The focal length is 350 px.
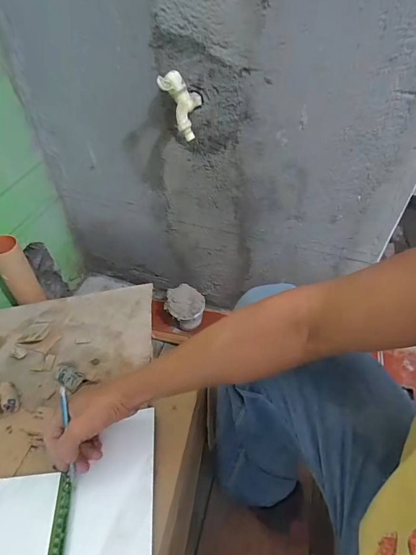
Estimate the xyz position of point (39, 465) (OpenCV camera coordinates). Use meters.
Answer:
(-0.238, 0.265, 0.493)

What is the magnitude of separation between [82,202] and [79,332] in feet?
1.179

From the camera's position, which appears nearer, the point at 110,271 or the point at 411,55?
the point at 411,55

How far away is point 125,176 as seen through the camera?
0.770 m

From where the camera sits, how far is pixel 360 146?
569mm

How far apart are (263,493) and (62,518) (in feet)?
1.044

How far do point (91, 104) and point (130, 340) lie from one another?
45.3 cm

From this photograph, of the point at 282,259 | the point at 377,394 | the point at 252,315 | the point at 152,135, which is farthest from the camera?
the point at 282,259

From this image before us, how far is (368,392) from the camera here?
0.418 metres

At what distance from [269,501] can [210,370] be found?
0.356 m

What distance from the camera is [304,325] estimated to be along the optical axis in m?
0.338

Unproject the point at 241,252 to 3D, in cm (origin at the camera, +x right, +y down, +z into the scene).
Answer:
(7.6, -5.9, 81.5)

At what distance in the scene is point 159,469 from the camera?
1.614 ft

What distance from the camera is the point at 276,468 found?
1.861 ft

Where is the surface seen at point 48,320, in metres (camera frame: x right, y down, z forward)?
(-0.308, 0.083, 0.679)

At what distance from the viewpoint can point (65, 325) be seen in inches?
26.44

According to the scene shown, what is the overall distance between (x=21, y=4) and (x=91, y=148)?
24.8 centimetres

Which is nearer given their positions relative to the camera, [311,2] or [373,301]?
[373,301]

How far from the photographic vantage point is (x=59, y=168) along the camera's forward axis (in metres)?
0.806

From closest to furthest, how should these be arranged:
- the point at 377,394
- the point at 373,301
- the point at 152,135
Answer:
1. the point at 373,301
2. the point at 377,394
3. the point at 152,135

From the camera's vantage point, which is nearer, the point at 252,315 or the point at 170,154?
the point at 252,315

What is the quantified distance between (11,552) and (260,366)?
38.6 centimetres

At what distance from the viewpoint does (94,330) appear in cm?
66.4
